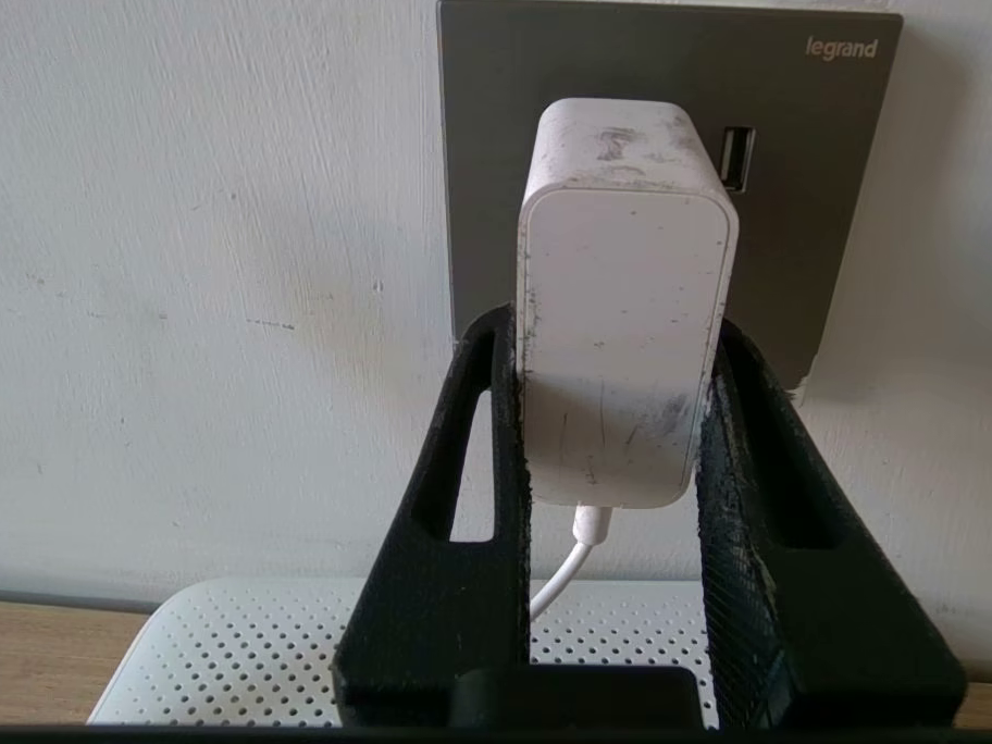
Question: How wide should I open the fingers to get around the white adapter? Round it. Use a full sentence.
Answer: Side to side, the width of the white adapter is about 3 centimetres.

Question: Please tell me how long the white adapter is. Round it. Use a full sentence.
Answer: Based on the photo, the length of the white adapter is estimated at 7 centimetres.

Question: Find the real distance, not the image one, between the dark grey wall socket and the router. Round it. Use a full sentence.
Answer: The dark grey wall socket and the router sit about 18 centimetres from each other.

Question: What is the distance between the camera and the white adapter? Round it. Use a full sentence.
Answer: From the viewpoint of this photo, the white adapter is 11 centimetres away.

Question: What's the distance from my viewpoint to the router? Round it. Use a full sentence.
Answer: From the lens, the router is about 21 centimetres away.

